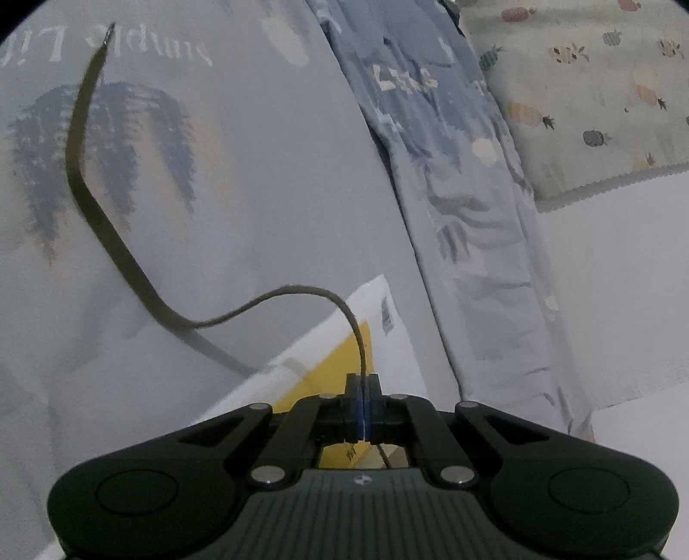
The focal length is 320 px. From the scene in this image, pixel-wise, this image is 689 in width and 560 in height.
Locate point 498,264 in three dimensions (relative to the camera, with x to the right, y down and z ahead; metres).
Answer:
(0.321, -0.091, 0.706)

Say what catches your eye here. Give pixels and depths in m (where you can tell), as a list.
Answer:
- grey-blue bed sheet [258,172]: 0.200 m
- olive shoelace [86,189]

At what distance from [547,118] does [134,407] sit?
1301mm

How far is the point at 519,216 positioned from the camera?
0.871 meters

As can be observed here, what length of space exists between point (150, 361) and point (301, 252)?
0.448 feet

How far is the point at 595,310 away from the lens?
43.04 inches

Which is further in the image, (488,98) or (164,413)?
(488,98)

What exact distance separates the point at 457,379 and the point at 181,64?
1.951 feet

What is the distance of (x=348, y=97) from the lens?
0.377 m

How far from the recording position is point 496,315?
0.708 meters

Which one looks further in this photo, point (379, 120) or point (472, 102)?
point (472, 102)

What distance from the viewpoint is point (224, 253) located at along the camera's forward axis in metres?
0.164

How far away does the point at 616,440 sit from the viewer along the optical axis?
39.52 inches

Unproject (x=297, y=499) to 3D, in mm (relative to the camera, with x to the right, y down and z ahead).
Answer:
(-12, 38, 53)

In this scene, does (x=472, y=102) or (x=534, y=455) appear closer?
(x=534, y=455)

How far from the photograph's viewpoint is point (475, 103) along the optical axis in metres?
0.690

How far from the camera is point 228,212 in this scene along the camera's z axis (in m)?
0.171

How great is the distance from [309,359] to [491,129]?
78.7cm
